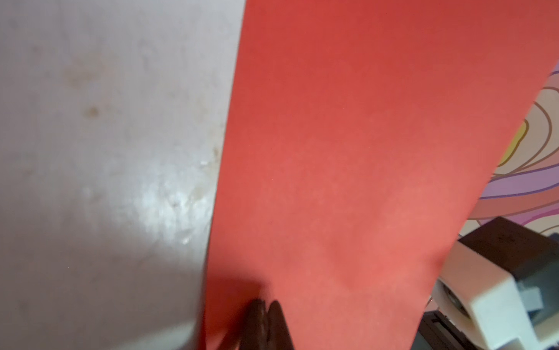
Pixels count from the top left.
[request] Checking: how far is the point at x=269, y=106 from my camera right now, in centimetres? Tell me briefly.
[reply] From the viewpoint of this photo, the point at x=269, y=106 is 6.3cm away.
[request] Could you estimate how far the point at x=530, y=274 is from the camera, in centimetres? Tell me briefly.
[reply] The camera is separated from the point at x=530, y=274 by 10.9cm.
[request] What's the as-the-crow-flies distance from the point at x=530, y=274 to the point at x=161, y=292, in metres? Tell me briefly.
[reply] The Euclidean distance from the point at x=530, y=274 to the point at x=161, y=292 measures 0.136m.
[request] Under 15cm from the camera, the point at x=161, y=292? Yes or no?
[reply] yes
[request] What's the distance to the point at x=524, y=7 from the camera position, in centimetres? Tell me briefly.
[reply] The z-distance from the camera to the point at x=524, y=7 is 7.8cm.
